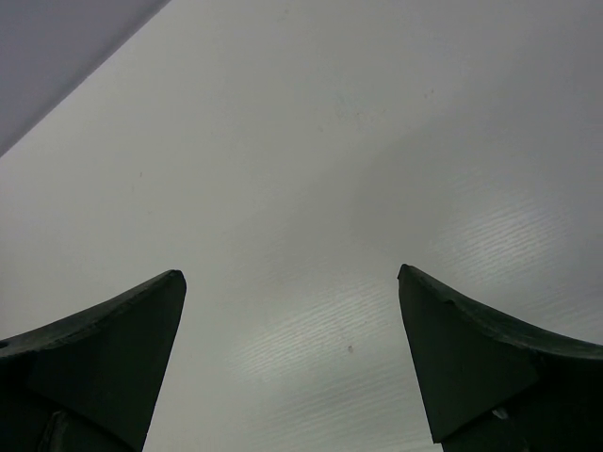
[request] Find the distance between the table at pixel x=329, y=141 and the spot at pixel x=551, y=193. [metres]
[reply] about 0.177 m
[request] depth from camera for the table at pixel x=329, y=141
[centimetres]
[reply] about 33.4 cm
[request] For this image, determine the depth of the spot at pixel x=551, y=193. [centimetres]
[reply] about 25.3 cm
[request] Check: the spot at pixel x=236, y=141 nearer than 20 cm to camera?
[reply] no
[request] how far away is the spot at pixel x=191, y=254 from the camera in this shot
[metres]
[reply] about 0.384 m
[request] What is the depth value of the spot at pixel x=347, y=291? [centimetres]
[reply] about 30.5 cm
